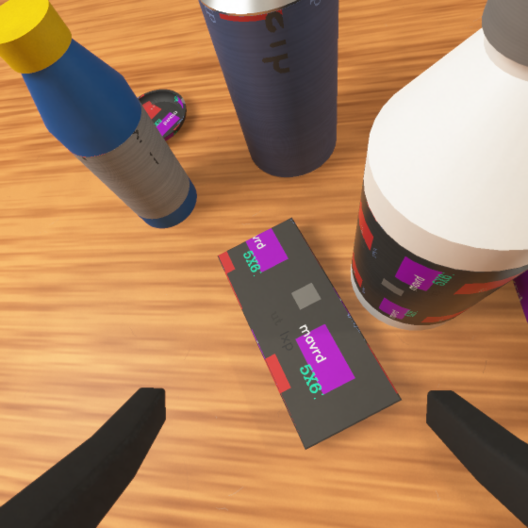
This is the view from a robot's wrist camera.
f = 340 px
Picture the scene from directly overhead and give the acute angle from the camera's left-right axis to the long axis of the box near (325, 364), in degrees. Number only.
65
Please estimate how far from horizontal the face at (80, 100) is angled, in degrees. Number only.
69
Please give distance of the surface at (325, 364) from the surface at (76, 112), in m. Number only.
0.17
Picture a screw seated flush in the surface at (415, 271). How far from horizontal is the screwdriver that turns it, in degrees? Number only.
0
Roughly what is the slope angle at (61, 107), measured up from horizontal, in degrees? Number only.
69
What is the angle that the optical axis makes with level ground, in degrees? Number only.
66
